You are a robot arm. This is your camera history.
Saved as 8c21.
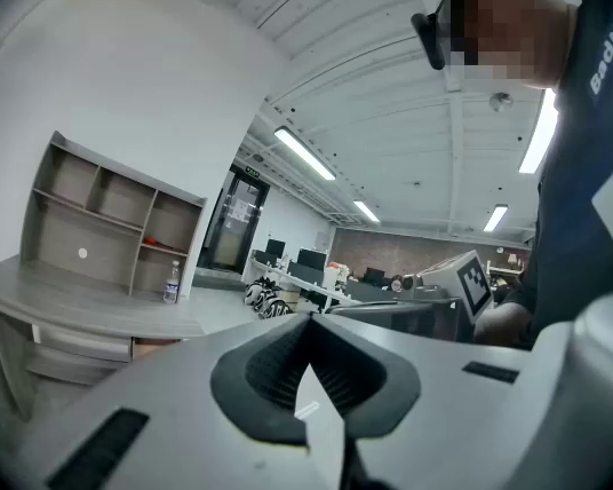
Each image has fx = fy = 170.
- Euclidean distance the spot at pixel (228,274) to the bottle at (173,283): 3.19 metres
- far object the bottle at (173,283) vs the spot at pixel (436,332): The bottle at (173,283)
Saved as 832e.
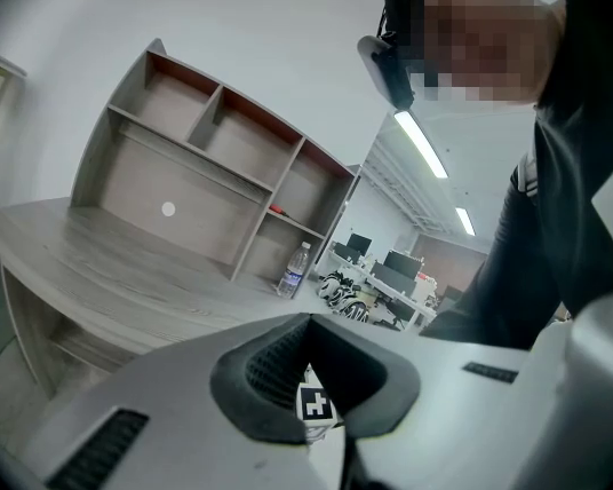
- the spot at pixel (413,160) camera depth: 2.45 metres
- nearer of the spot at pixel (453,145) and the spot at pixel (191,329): The spot at pixel (191,329)
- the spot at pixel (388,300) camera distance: 2.71 metres
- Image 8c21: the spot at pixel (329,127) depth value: 2.02 metres
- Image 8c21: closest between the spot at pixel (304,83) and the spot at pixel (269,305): The spot at pixel (304,83)
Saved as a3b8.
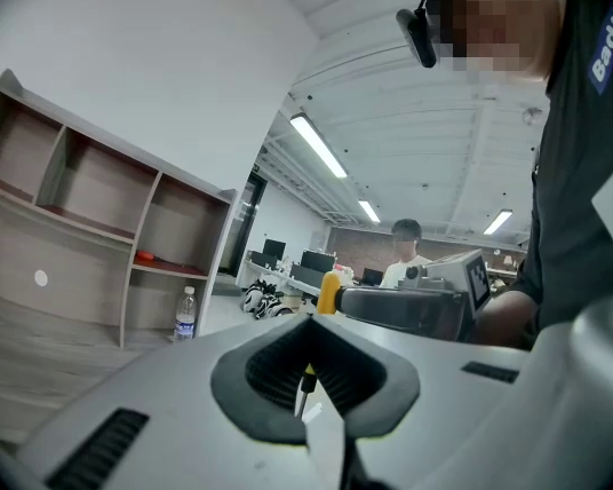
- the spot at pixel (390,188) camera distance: 3.03 metres
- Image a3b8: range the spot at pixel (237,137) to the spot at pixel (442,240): 5.29 metres
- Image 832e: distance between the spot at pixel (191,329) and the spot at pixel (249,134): 0.61 metres
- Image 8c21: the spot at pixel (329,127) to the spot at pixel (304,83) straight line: 0.71 metres
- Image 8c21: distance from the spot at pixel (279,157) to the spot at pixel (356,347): 3.25 metres
